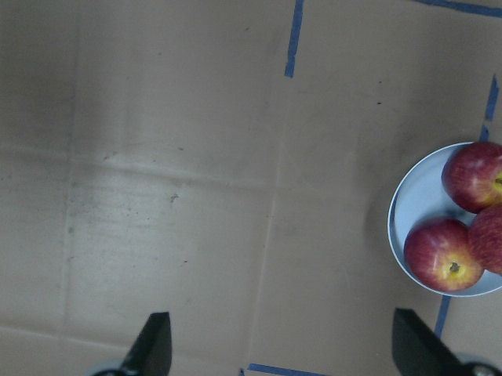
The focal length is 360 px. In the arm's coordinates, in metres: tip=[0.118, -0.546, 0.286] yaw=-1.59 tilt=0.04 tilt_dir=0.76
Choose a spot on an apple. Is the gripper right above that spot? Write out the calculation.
Apple: at (438, 256)
Going straight down, the gripper lands at: (271, 218)
Gap right in the picture ≈ 0.171 m
Gap up in the picture ≈ -0.033 m
Picture right, in the arm's axes = (cos(yaw), sin(yaw)) = (cos(-1.59), sin(-1.59)) = (-0.019, -1.000)
Picture up, in the arm's axes = (-sin(yaw), cos(yaw)) = (1.000, -0.019)
Move = gap right × picture right + gap up × picture up = 0.171 × (-0.019, -1.000) + (-0.033) × (1.000, -0.019) = (-0.036, -0.170) m
Goal = tip + move = (0.118, -0.546) + (-0.036, -0.170) = (0.082, -0.716) m
Distance to move = √((-0.036)² + (-0.170)²) = 0.174 m
Lined up (within 0.02 m)? 0.174 ≥ 0.02, so no
